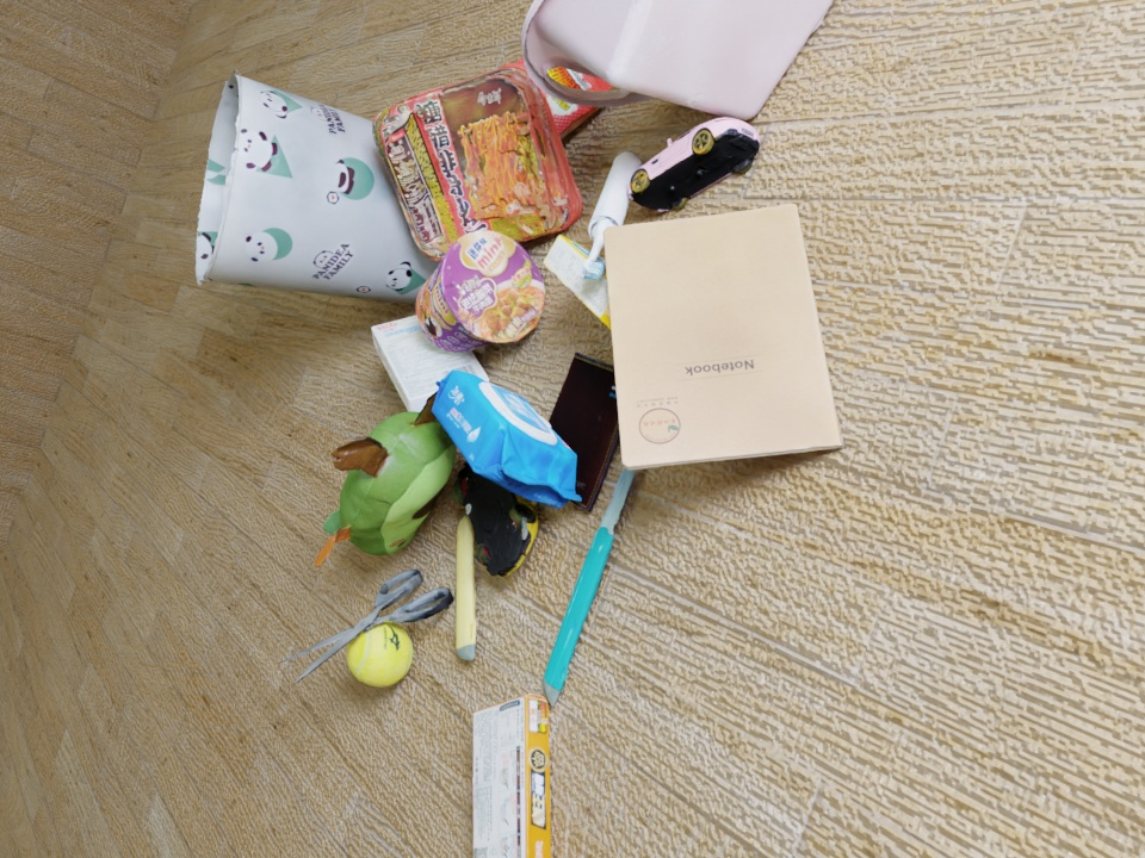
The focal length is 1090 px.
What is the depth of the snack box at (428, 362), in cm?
113.9
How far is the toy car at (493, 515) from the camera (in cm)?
99.5
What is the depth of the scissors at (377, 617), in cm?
105.0
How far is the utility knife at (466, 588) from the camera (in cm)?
102.8
